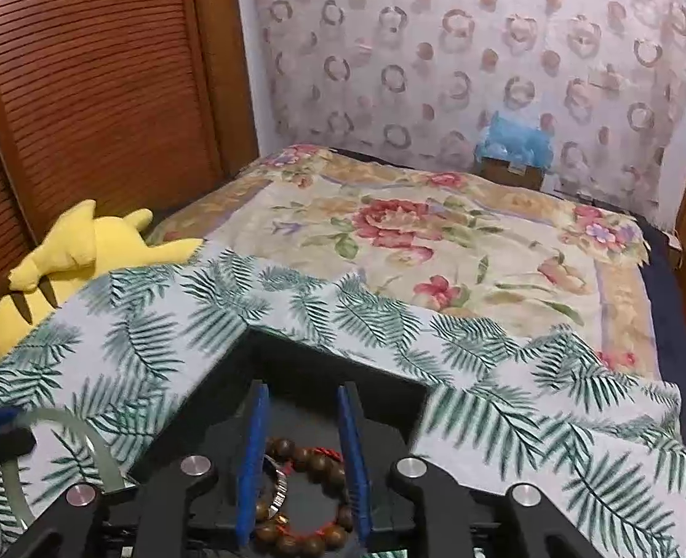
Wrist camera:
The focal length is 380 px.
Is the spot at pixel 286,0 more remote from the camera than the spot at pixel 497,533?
yes
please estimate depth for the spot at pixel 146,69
34.7 inches
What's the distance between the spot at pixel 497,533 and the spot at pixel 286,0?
89.4 inches
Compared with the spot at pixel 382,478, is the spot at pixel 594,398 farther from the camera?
yes
